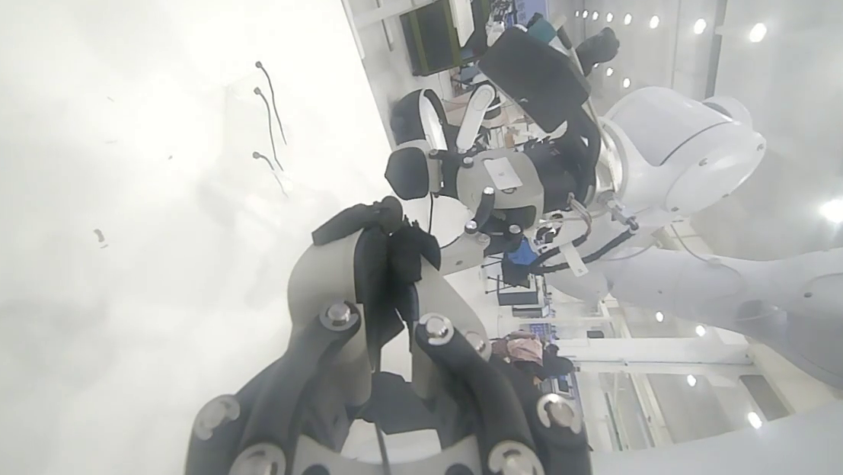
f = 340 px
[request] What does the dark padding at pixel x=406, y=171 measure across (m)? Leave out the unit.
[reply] 0.040
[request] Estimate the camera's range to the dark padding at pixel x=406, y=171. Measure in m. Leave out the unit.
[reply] 0.312
